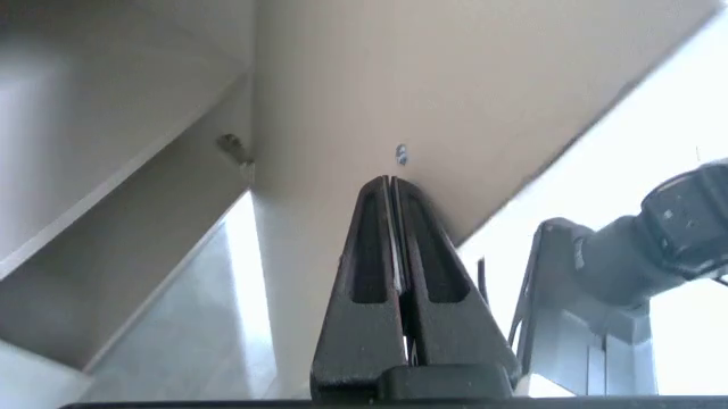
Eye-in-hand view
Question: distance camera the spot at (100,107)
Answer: ~0.404 m

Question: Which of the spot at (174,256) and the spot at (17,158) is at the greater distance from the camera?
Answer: the spot at (174,256)

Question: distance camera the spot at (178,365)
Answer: ~0.650 m

